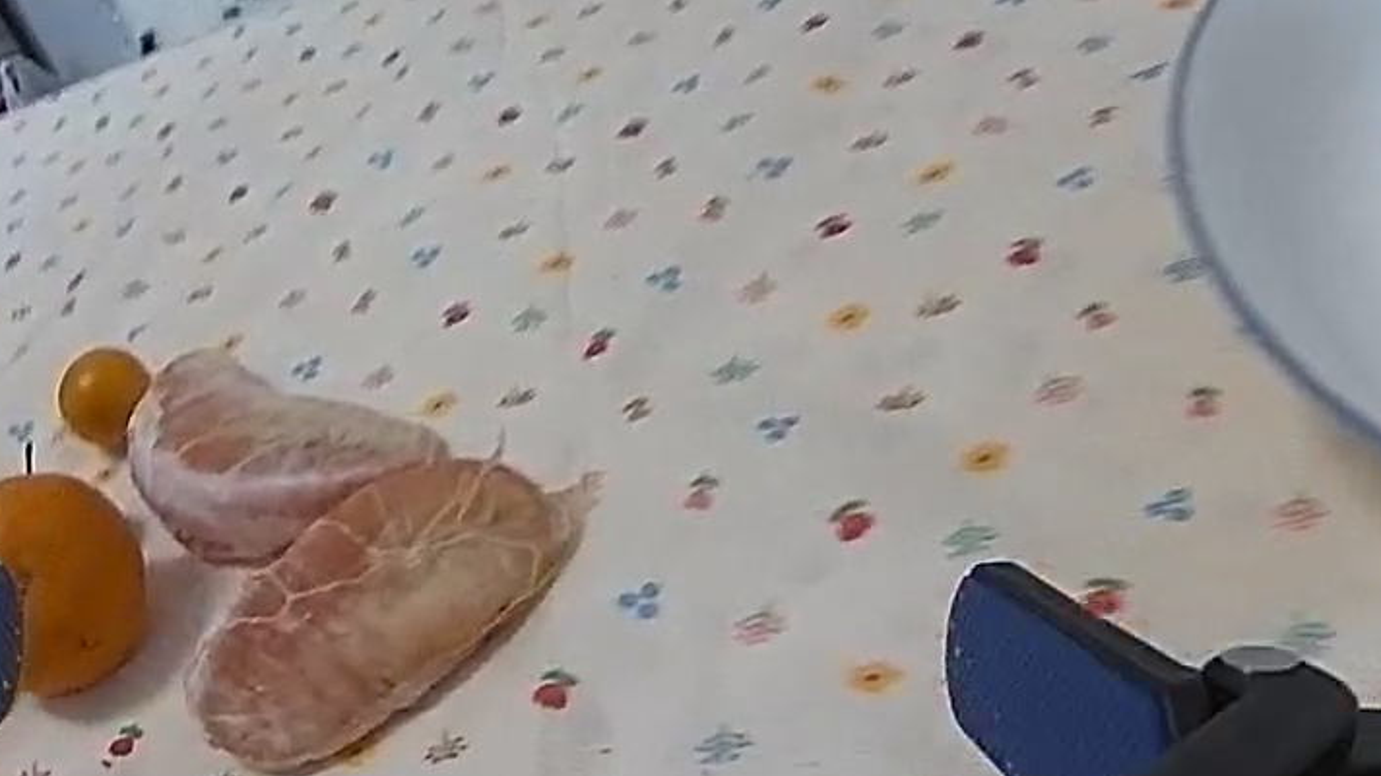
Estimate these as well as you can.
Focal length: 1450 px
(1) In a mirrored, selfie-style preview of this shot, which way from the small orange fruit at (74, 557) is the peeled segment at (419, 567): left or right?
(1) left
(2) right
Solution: 1
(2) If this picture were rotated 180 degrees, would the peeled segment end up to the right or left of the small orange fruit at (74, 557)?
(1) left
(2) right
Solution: 1
